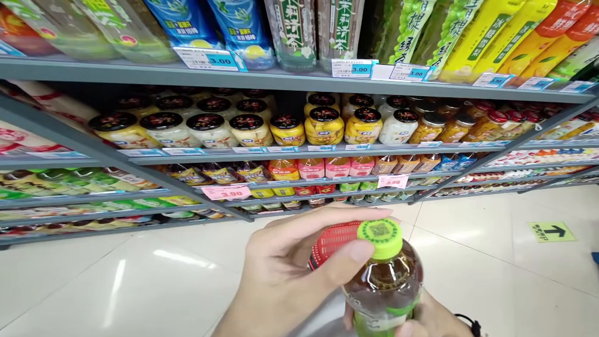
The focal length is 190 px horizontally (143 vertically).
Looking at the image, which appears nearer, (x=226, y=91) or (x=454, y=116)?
(x=454, y=116)

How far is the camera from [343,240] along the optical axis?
128.1 cm

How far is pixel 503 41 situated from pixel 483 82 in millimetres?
92

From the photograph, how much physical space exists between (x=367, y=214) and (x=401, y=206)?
1.520 m

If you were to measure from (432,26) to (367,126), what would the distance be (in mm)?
285

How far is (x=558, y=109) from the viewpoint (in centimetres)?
39.3

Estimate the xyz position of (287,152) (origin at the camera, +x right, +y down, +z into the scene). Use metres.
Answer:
(-0.027, -0.060, 0.586)

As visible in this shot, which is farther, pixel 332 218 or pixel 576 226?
pixel 576 226

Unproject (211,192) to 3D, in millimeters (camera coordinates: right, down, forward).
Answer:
(-303, 114, 888)

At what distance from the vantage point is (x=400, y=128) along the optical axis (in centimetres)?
46.1

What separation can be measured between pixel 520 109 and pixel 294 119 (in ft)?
2.383

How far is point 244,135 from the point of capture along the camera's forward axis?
54.0 centimetres

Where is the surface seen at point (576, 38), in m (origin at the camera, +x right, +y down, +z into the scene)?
(0.466, -0.299, 0.172)

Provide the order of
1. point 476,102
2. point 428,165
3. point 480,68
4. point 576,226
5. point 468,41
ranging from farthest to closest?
point 576,226 > point 428,165 > point 476,102 > point 480,68 > point 468,41

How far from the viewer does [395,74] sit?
0.290 metres

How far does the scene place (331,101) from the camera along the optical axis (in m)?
0.494

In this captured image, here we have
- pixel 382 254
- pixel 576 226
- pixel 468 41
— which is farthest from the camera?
pixel 576 226

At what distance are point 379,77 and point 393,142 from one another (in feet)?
0.968

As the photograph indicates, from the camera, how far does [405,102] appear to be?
468 mm

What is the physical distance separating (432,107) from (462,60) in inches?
12.25

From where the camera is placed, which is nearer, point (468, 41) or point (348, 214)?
point (348, 214)

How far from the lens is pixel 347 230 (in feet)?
4.182

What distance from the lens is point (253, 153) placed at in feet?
1.939
